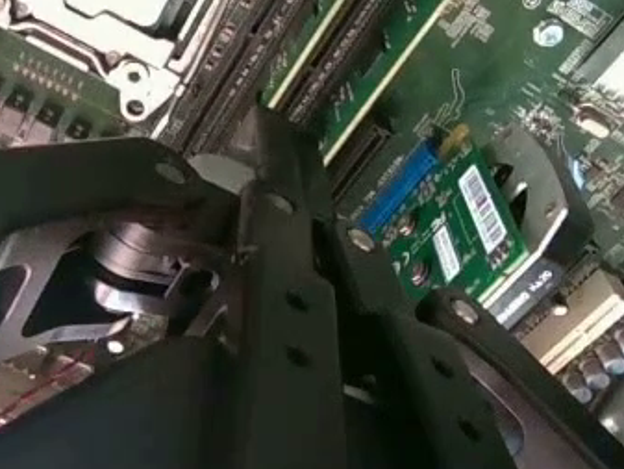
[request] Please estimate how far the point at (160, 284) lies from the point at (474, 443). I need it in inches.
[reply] About 2.1 in apart.
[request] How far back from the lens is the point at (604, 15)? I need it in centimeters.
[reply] 21.4 cm or so.
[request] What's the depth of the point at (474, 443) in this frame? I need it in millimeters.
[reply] Maybe 88 mm.
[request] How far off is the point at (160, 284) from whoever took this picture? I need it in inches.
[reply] The point at (160, 284) sits about 4.5 in away.
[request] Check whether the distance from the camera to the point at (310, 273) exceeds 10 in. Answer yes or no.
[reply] no
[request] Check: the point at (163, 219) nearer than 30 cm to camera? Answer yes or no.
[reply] yes
